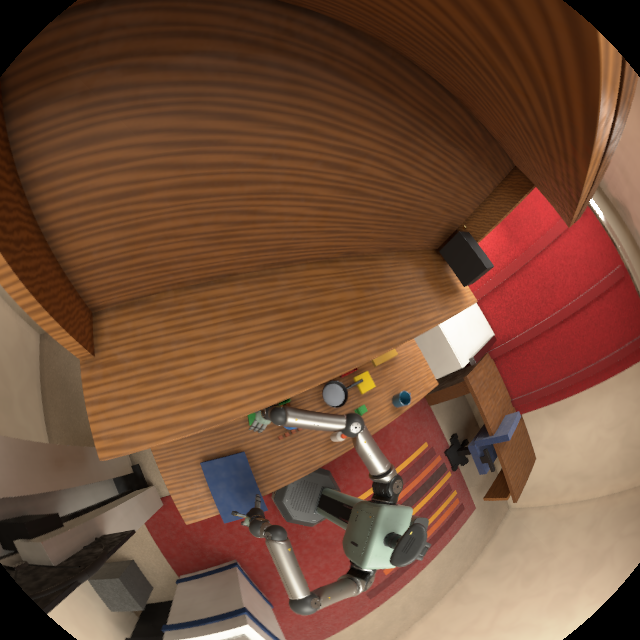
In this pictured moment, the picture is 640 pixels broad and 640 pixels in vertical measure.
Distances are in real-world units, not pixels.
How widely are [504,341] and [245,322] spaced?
2787 millimetres

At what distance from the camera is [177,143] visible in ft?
1.00

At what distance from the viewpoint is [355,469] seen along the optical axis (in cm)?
199.4

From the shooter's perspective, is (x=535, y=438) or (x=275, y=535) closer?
(x=275, y=535)

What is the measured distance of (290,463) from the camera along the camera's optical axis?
1.14m

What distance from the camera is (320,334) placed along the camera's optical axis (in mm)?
780

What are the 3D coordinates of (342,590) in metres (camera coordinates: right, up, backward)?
(0.079, -0.950, -0.460)

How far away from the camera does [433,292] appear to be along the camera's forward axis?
3.746ft

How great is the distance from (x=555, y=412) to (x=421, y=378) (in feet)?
7.11

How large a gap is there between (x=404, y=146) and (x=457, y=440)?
3229 millimetres

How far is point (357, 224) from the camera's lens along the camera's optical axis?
2.697 feet

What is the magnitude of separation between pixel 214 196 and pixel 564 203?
1.00 metres

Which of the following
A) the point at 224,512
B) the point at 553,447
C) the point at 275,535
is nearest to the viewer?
the point at 275,535

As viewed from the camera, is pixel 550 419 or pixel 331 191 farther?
pixel 550 419

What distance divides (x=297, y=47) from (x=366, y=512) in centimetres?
139.6

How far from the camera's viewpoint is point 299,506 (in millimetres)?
1473

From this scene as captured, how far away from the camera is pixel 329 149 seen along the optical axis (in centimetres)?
47.8

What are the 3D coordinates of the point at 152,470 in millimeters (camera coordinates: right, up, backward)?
(-1370, -1231, -1373)

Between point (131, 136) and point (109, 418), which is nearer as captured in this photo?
point (131, 136)

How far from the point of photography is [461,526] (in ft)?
6.34

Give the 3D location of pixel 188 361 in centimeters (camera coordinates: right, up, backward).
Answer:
(-35.7, -11.3, -58.4)

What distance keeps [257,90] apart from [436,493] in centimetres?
338.3

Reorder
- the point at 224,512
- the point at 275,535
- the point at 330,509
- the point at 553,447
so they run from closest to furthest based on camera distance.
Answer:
the point at 275,535
the point at 224,512
the point at 330,509
the point at 553,447
